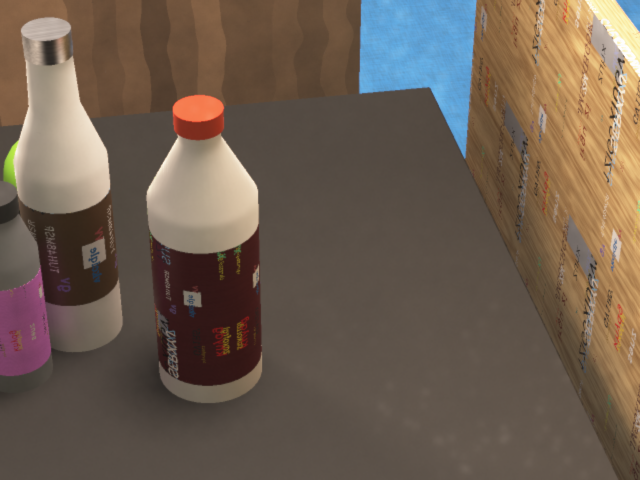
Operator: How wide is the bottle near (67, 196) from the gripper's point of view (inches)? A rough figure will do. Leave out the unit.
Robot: 2
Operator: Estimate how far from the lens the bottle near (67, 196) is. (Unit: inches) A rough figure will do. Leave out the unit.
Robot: 38
